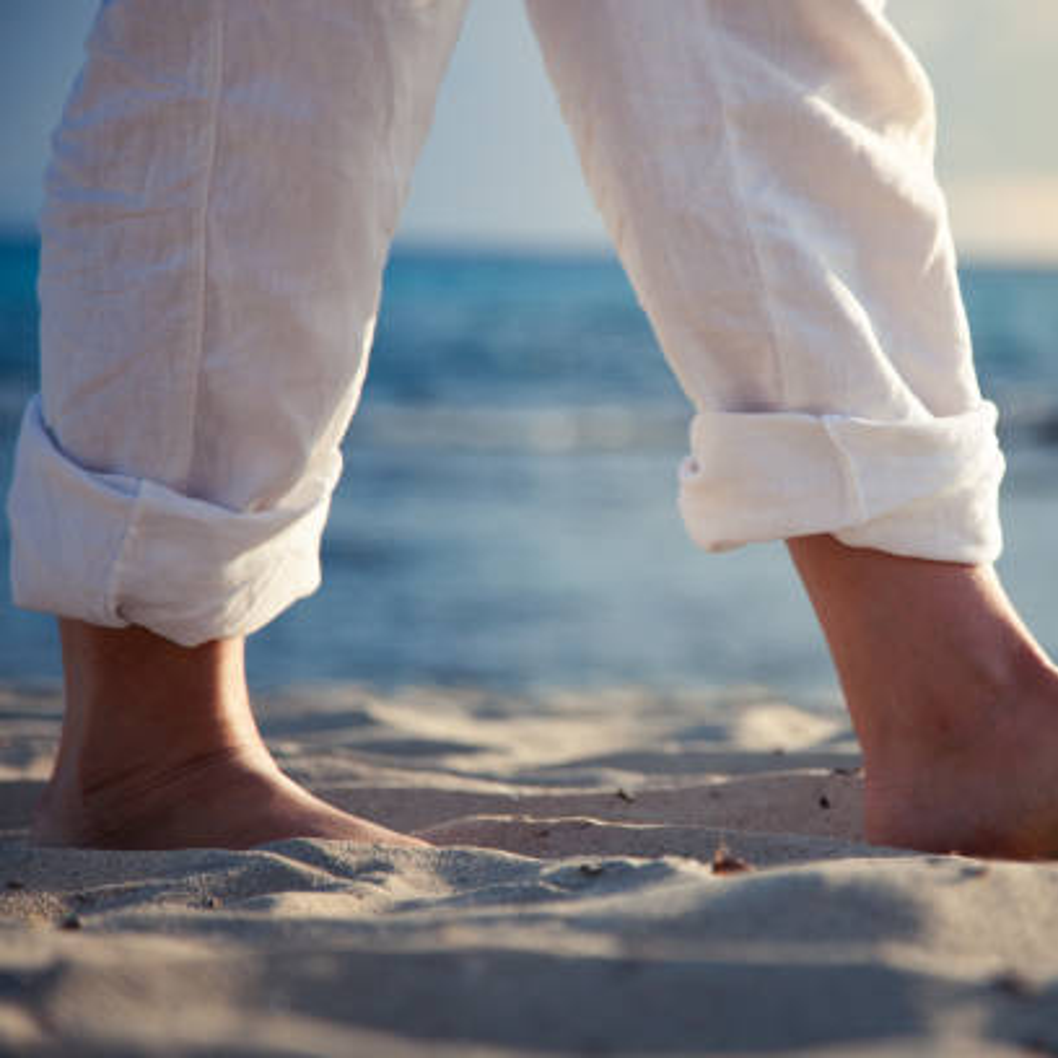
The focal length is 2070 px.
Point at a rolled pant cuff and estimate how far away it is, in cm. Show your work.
Position in the image: (846, 481)
Edges: (680, 475), (997, 488)
Span in pixels = √((997 − 680)² + (488 − 475)²) = 317 px
Physical span ≈ 14.8 cm
Depth = focal length × physical span ÷ span in pixels = 2070 × 14.8 ÷ 317 = 96.6 cm
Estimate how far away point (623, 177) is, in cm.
96.8
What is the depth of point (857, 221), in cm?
98.5
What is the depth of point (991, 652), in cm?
100.4
